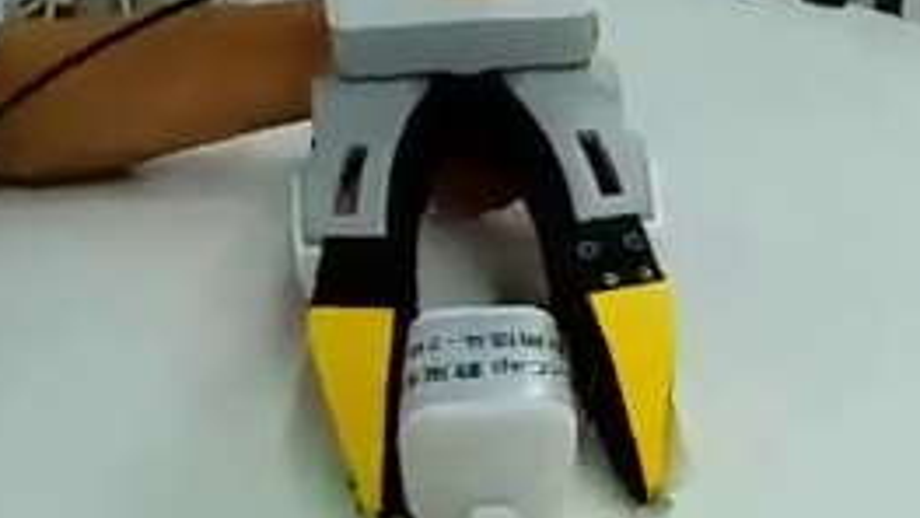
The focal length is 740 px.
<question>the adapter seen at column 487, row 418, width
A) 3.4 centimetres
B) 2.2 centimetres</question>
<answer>A</answer>
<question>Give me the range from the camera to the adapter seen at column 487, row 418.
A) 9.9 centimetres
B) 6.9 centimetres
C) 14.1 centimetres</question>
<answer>C</answer>
